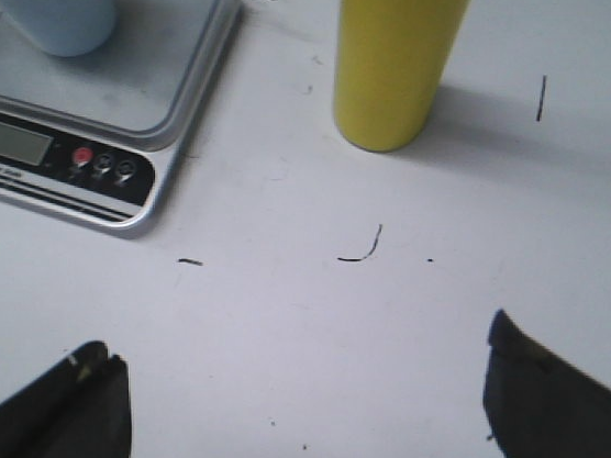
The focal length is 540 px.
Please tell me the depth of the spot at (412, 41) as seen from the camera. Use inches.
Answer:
10.2 inches.
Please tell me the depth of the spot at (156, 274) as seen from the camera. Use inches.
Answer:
13.1 inches.
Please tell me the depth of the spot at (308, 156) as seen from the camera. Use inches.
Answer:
14.2 inches.
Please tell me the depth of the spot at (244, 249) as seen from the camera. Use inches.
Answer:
13.3 inches.
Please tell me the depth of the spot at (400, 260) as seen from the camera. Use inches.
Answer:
13.2 inches.
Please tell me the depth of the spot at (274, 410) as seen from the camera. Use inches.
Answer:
12.0 inches.
